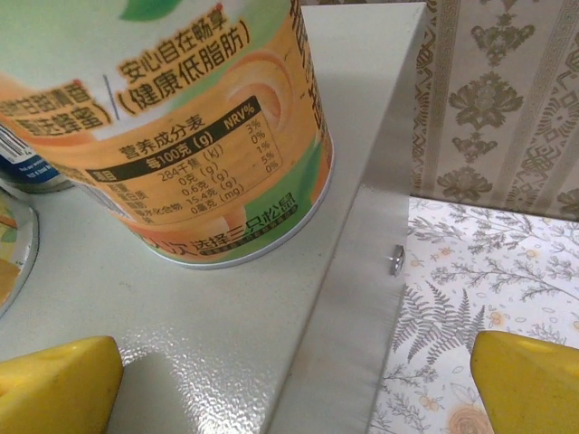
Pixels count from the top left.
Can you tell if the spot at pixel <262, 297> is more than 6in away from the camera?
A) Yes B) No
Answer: B
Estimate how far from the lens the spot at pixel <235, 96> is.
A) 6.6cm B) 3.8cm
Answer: A
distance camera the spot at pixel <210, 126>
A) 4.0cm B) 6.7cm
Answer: B
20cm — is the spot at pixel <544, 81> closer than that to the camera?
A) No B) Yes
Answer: A
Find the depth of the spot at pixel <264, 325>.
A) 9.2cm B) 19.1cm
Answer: A
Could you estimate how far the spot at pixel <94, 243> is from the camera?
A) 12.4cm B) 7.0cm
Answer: A
